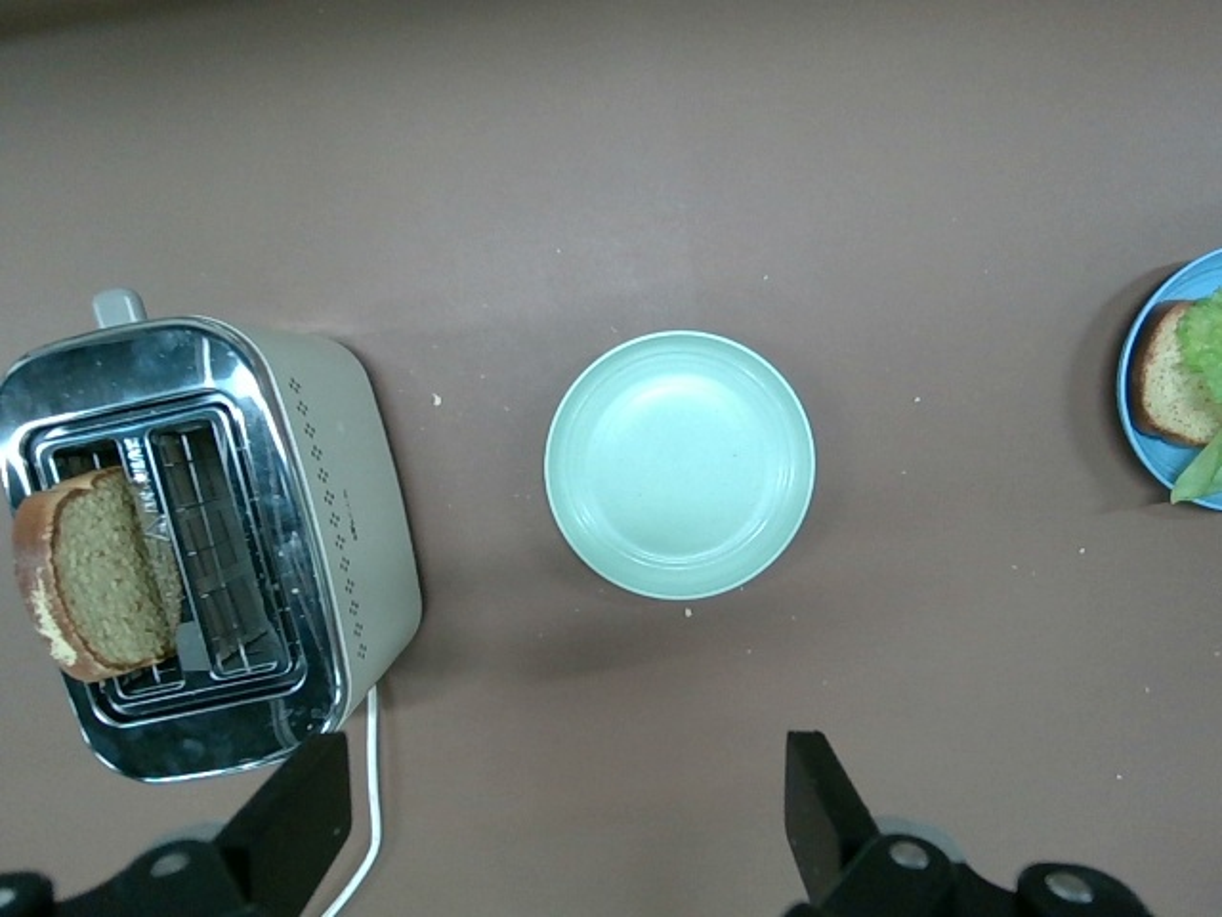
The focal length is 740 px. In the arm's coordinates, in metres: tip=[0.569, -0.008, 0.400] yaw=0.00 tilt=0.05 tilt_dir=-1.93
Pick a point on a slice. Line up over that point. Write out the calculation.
Slice: pixel (104, 597)
Where the gripper would land: (612, 479)
Offset right in the image ≈ -0.251 m
Offset up in the image ≈ -0.024 m
Image right, in the arm's axes = (cos(yaw), sin(yaw)) = (cos(0.00), sin(0.00)) = (1.000, 0.000)
Image up, in the arm's axes = (-sin(yaw), cos(yaw)) = (0.000, 1.000)
Move = offset right * image right + offset up * image up = -0.251 * (1.000, 0.000) + (-0.024) * (0.000, 1.000) = (-0.251, -0.024) m
Goal = tip + move = (0.569, -0.008) + (-0.251, -0.024) = (0.318, -0.032) m
Length of the move = sqrt((-0.251)^2 + (-0.024)^2) = 0.252 m
Already lined up (within 0.02 m)? 0.252 >= 0.02, so no
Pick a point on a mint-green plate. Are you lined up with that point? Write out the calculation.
Mint-green plate: pixel (680, 444)
Where the gripper would land: (612, 479)
Offset right in the image ≈ 0.052 m
Offset up in the image ≈ 0.026 m
Image right, in the arm's axes = (cos(yaw), sin(yaw)) = (cos(0.00), sin(0.00)) = (1.000, 0.000)
Image up, in the arm's axes = (-sin(yaw), cos(yaw)) = (0.000, 1.000)
Move = offset right * image right + offset up * image up = 0.052 * (1.000, 0.000) + 0.026 * (0.000, 1.000) = (0.052, 0.026) m
Goal = tip + move = (0.569, -0.008) + (0.052, 0.026) = (0.621, 0.018) m
Length of the move = sqrt(0.052^2 + 0.026^2) = 0.058 m
Lined up (within 0.02 m)? 0.058 >= 0.02, so no
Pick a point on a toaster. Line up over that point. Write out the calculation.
Toaster: pixel (243, 434)
Where the gripper would land: (612, 479)
Offset right in the image ≈ -0.185 m
Offset up in the image ≈ 0.054 m
Image right, in the arm's axes = (cos(yaw), sin(yaw)) = (cos(0.00), sin(0.00)) = (1.000, 0.000)
Image up, in the arm's axes = (-sin(yaw), cos(yaw)) = (0.000, 1.000)
Move = offset right * image right + offset up * image up = -0.185 * (1.000, 0.000) + 0.054 * (0.000, 1.000) = (-0.185, 0.054) m
Goal = tip + move = (0.569, -0.008) + (-0.185, 0.054) = (0.384, 0.046) m
Length of the move = sqrt((-0.185)^2 + 0.054^2) = 0.193 m
Already lined up (within 0.02 m)? 0.193 >= 0.02, so no
